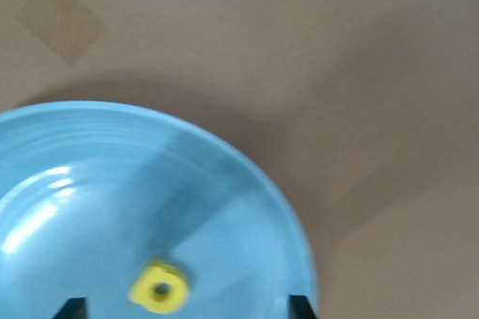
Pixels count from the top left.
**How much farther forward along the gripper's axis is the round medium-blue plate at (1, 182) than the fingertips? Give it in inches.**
0.3 inches.

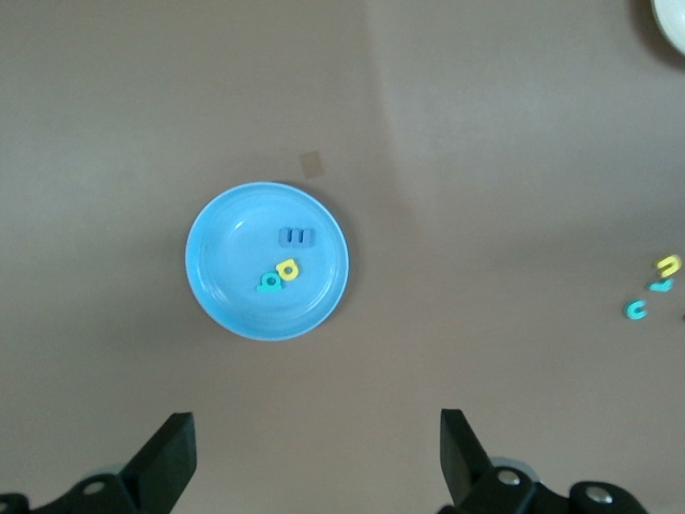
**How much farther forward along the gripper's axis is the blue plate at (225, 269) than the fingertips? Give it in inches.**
14.3 inches.

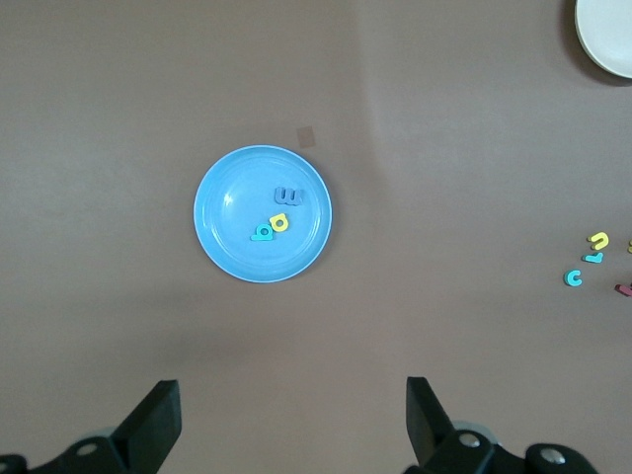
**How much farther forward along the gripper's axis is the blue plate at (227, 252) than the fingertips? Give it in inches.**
16.0 inches.

